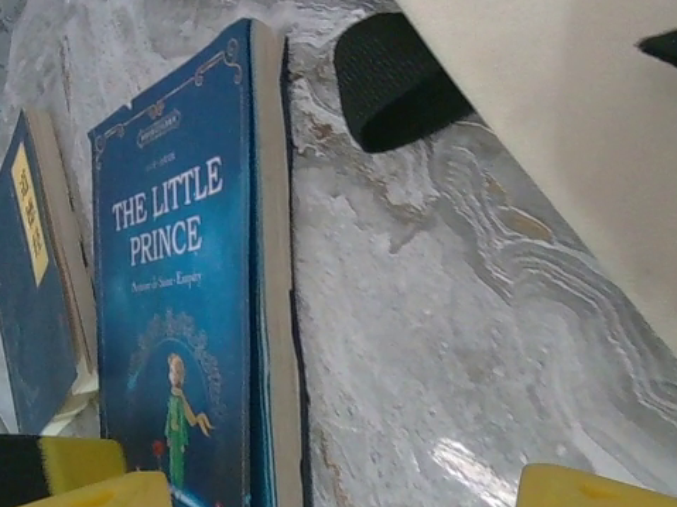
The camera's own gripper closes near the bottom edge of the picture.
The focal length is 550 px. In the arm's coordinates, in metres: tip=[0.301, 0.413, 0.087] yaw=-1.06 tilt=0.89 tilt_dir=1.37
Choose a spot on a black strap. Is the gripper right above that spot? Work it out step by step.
Black strap: pixel (400, 81)
Going straight down, the gripper lands at: (521, 436)
Gap right in the image ≈ -0.015 m
Gap up in the image ≈ 0.091 m
Image right, in the arm's axes = (cos(yaw), sin(yaw)) = (cos(-1.06), sin(-1.06)) = (0.489, -0.872)
Image up, in the arm's axes = (-sin(yaw), cos(yaw)) = (0.872, 0.489)
Move = gap right × image right + gap up × image up = -0.015 × (0.489, -0.872) + 0.091 × (0.872, 0.489) = (0.072, 0.058) m
Target = tip + move = (0.301, 0.413) + (0.072, 0.058) = (0.373, 0.471) m
Length of the move = √(0.072² + 0.058²) = 0.092 m
Lined up (within 0.02 m)? 0.092 ≥ 0.02, so no
